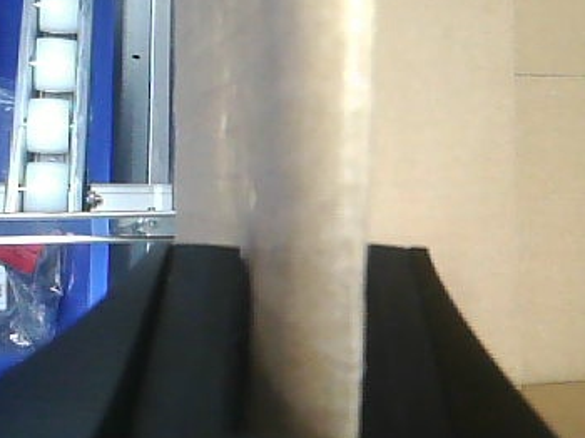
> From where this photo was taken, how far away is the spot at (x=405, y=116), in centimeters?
Measured from the camera, the spot at (x=405, y=116) is 32.6 cm away.
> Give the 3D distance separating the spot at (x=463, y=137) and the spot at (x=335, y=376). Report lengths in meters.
The real-world distance between the spot at (x=463, y=137) and the spot at (x=335, y=376) is approximately 0.263 m.
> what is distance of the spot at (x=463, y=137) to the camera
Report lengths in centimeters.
The depth of the spot at (x=463, y=137) is 33.5 cm.
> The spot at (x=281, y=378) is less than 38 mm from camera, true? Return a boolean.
False
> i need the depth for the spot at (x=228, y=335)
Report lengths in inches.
Relative to the camera, the spot at (x=228, y=335) sits at a depth of 3.7 in.
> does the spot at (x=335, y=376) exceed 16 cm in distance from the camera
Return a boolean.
False
